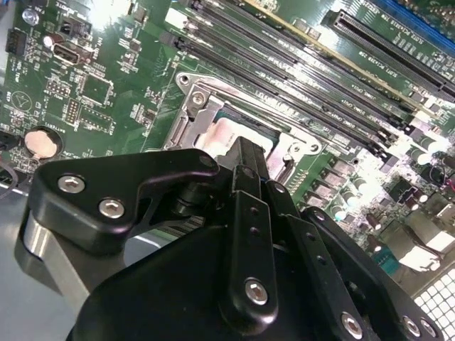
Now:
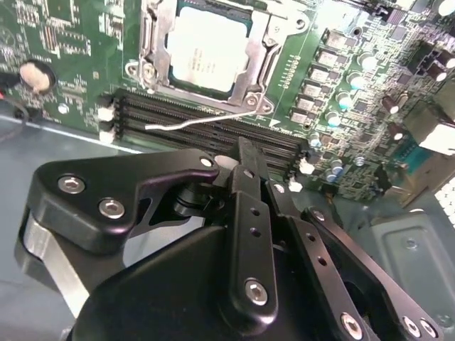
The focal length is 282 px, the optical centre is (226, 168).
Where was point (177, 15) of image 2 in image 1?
[214, 122]
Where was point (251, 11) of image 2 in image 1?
[279, 132]
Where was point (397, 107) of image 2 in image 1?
[379, 225]
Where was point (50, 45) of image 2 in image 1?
[70, 118]
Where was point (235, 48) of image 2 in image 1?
hidden
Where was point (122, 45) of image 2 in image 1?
[148, 133]
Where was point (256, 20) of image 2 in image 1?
[282, 139]
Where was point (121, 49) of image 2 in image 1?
[145, 136]
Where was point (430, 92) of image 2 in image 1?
[402, 215]
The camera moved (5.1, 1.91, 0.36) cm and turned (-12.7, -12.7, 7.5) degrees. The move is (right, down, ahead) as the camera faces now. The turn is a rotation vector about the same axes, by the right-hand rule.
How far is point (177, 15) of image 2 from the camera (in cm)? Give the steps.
In image 1: (214, 122)
Lens distortion: small
Corrected for the turn = (214, 122) rotated by (12.7, 12.7, -7.5) degrees = (268, 51)
Shift in x = 268 − 177 = 91 px
Pixels from centre = 268 − 226 = 42 px
Depth = (focal length × move right − pixels from centre × move ahead) ÷ shift = (282 × 5.1 − 42 × 0.36) ÷ 91 = (1438.2 − 15.12) ÷ 91 = 1423.08 ÷ 91 = 15.6 cm
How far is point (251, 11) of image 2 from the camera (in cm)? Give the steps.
In image 1: (279, 132)
Lens distortion: small
Corrected for the turn = (279, 132) rotated by (12.7, 12.7, -7.5) degrees = (343, 48)
Shift in x = 343 − 251 = 92 px
Pixels from centre = 343 − 226 = 117 px
Depth = (focal length × move right − pixels from centre × move ahead) ÷ shift = (282 × 5.1 − 117 × 0.36) ÷ 92 = (1438.2 − 42.12) ÷ 92 = 1396.08 ÷ 92 = 15.2 cm
